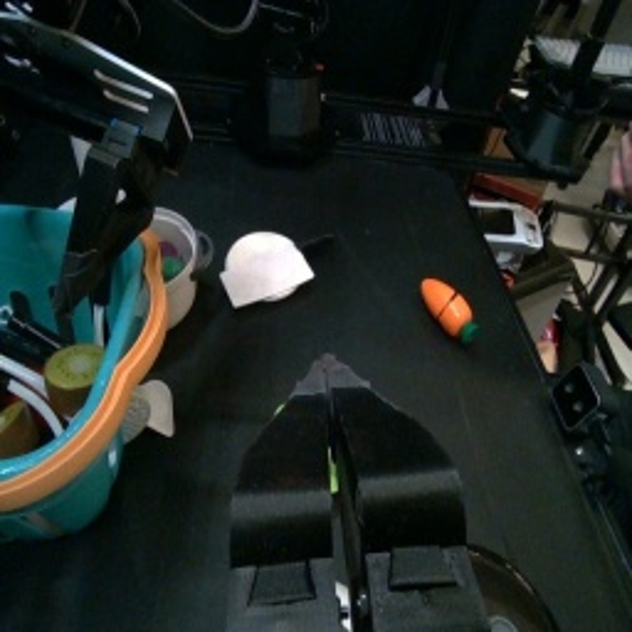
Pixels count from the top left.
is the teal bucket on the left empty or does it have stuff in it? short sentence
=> The teal bucket has several items in it.
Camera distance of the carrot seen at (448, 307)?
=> 17.1 inches
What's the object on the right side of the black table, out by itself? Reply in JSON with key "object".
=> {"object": "toy carrot"}
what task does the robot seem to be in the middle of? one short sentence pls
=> It looks like a tabletop pick-and-place job, probably sorting toy items into containers.
